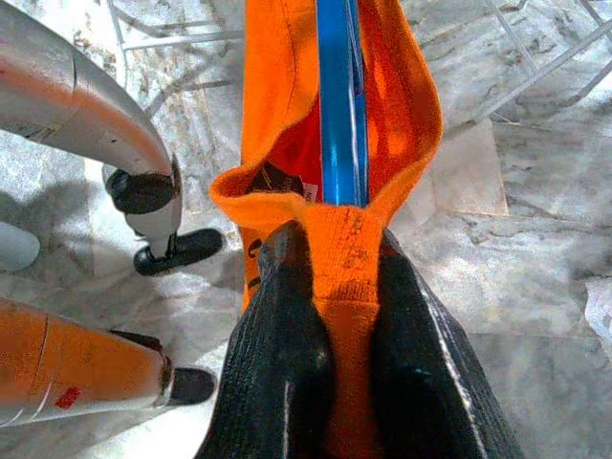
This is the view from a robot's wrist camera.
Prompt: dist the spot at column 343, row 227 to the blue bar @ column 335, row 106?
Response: 1.8 in

